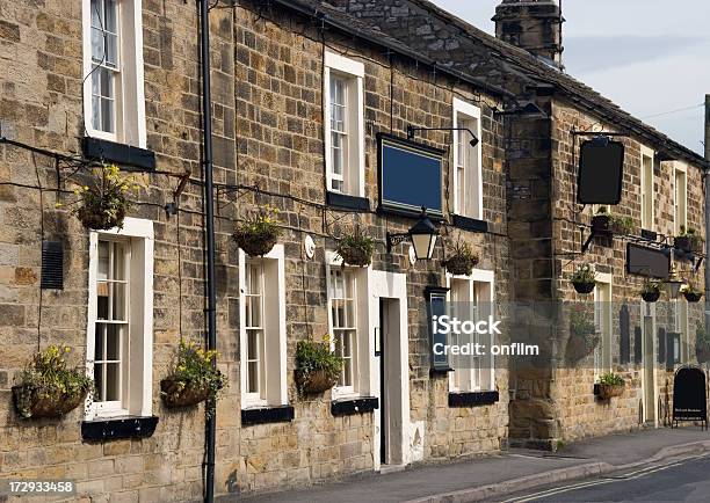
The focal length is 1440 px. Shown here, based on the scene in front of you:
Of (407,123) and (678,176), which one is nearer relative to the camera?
(407,123)

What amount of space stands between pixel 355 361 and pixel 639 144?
12.6 meters

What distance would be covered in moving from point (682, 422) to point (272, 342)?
16.2 meters

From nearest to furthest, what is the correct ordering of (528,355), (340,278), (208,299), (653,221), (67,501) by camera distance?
(67,501), (208,299), (340,278), (528,355), (653,221)

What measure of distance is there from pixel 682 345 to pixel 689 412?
2725mm

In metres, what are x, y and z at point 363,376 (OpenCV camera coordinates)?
(0.12, 1.66, 19.14)

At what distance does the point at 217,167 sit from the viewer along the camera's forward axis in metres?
15.7

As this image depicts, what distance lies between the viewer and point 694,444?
24.9 meters

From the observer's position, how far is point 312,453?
17422mm

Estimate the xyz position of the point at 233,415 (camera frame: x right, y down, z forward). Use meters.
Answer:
(-1.32, 1.79, 15.71)

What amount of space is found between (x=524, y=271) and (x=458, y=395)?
157 inches

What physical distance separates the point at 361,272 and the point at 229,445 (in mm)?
4211

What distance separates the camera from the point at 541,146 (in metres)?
25.0

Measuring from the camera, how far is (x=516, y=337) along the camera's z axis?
24.2 metres

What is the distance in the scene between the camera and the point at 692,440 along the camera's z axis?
25.9m

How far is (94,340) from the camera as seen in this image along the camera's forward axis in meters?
13.6

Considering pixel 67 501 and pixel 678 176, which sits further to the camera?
pixel 678 176

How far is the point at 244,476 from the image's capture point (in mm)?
15906

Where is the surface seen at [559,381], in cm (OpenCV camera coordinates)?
(354, 226, 2488)

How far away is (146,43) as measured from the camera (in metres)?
14.5

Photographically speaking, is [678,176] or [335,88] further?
[678,176]

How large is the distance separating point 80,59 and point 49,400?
10.6ft

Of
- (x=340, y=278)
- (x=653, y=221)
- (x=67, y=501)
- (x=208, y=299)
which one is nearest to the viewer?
(x=67, y=501)
